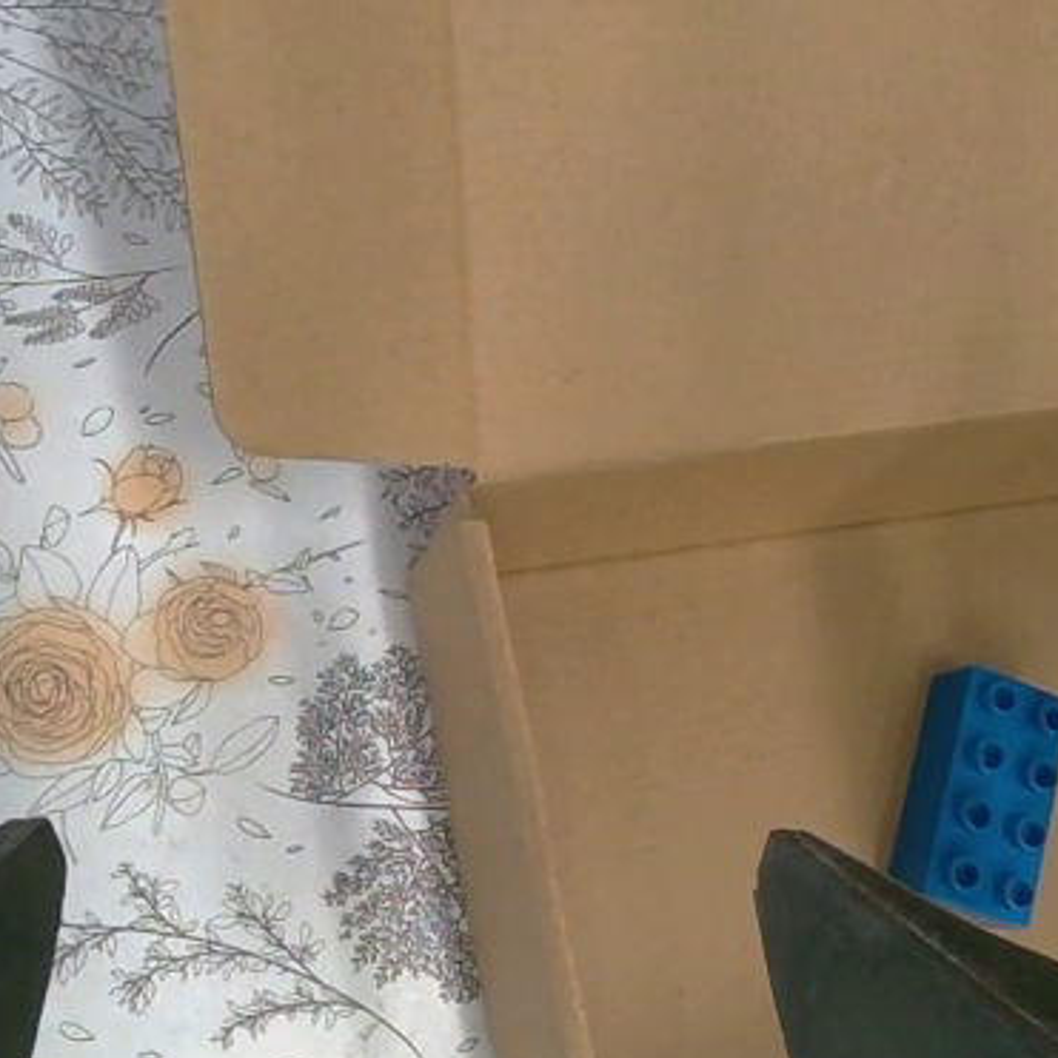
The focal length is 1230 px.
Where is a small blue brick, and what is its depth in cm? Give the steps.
Position in the image: (976, 811)
Edge pixels: (912, 777), (1053, 809)
Span in the image = √((1053 − 912)² + (809 − 777)²) = 145 px
Real span ≈ 3.7 cm
Distance = focal length × real span ÷ span in the image = 1230 × 3.7 ÷ 145 = 31.4 cm
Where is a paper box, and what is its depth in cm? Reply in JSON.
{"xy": [885, 306], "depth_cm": 27.4}
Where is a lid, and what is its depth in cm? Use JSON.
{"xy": [634, 229], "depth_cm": 25.3}
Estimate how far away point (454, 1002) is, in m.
0.30
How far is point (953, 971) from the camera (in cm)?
9.8
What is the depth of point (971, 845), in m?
0.32
